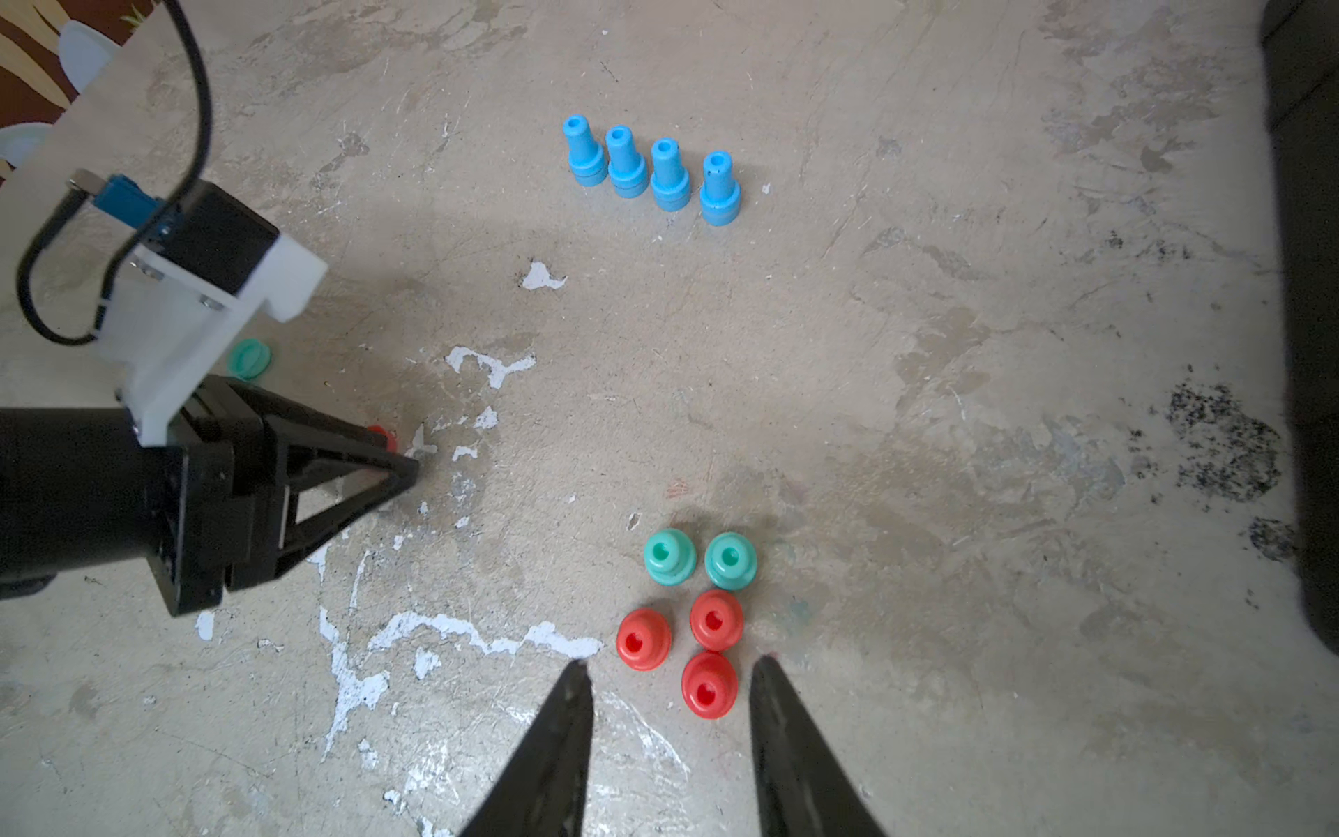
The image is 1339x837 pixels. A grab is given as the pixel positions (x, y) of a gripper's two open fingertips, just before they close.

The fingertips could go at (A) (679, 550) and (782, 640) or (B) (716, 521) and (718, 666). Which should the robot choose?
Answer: B

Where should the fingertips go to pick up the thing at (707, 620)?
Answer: [[712, 684], [740, 510]]

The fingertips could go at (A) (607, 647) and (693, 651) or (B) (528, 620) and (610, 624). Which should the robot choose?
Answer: A

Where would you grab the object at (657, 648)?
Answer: [[630, 593], [670, 684]]

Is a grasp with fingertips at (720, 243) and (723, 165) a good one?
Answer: Yes

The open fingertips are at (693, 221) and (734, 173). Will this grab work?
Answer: Yes

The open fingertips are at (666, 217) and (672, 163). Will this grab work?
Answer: Yes

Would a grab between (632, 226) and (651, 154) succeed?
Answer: No

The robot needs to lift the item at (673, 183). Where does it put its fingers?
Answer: [[647, 209], [697, 172]]

